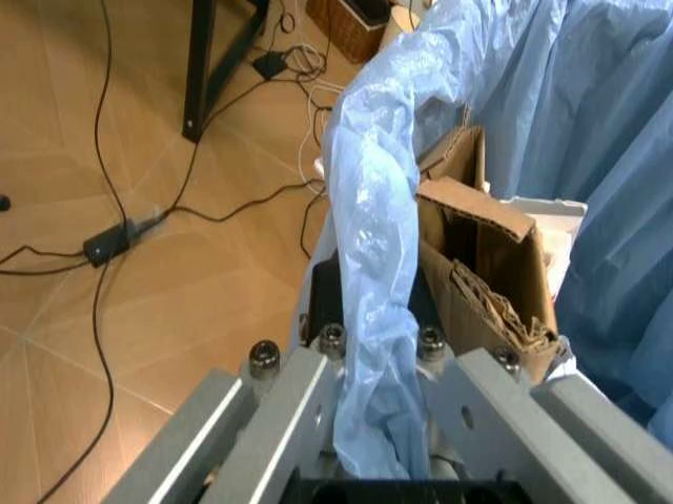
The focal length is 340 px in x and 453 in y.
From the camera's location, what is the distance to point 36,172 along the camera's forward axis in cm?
92.6

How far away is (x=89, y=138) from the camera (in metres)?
1.038

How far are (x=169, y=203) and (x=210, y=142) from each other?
0.264 meters

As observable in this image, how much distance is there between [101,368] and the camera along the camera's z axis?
0.789m

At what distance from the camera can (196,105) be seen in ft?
3.591

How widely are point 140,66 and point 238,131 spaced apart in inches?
15.56

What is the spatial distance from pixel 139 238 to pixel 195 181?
9.46 inches

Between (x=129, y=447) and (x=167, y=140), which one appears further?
(x=167, y=140)

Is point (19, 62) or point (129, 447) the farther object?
point (19, 62)

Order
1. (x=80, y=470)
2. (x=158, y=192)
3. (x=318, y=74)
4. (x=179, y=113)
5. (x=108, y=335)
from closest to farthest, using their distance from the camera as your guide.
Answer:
(x=80, y=470) → (x=108, y=335) → (x=158, y=192) → (x=179, y=113) → (x=318, y=74)

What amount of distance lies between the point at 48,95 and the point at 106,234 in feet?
1.530

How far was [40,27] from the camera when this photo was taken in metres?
1.147

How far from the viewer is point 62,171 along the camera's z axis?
3.137 feet

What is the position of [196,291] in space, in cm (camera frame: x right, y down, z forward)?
(-39.5, 7.6, 96.0)

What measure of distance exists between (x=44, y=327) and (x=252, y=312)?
1.593 feet

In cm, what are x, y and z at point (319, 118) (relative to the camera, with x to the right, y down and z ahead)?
(-7.5, -47.0, 154.6)

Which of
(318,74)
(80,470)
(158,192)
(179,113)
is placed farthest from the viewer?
(318,74)

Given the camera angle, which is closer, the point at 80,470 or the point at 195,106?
the point at 80,470

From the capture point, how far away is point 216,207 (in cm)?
111.0

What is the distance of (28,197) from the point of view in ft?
2.917

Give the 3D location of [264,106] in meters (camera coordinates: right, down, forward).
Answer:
(-0.301, -0.473, 1.433)

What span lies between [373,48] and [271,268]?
127.3 centimetres

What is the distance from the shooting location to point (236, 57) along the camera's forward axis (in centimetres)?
139.8
